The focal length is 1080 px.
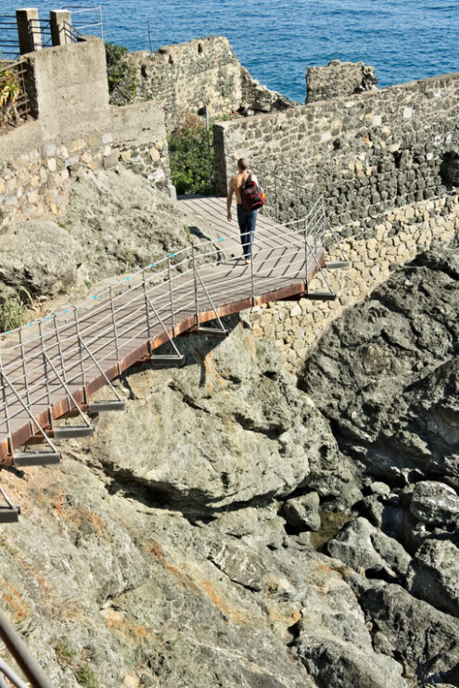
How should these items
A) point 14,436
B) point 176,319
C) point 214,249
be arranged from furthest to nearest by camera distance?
1. point 214,249
2. point 176,319
3. point 14,436

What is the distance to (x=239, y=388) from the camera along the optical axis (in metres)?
18.3

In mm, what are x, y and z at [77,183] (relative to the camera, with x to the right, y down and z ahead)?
(-2447, -2589, 17453)

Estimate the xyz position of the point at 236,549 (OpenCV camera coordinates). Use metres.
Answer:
(0.12, 3.28, 17.31)

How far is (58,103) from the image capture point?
55.8 ft

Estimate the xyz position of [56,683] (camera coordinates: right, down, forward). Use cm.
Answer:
(-184, 361, 1152)

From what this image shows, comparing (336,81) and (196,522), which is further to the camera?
(336,81)

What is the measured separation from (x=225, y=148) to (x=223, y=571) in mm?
7736

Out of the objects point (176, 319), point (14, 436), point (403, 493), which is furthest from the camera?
point (403, 493)

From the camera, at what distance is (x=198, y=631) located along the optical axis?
14297mm

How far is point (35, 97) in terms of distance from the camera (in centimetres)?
1664

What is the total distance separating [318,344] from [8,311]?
8.61 metres

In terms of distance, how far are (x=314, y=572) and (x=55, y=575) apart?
6682 millimetres

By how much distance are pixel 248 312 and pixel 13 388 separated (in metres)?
8.58

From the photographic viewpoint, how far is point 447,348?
2252 cm

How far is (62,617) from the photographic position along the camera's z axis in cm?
1251

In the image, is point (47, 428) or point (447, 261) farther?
point (447, 261)

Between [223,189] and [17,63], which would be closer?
[17,63]

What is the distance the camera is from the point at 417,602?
706 inches

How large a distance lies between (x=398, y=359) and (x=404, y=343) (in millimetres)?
361

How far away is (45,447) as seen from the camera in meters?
14.3

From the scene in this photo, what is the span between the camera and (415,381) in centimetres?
2216

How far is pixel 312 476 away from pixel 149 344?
7.30 meters
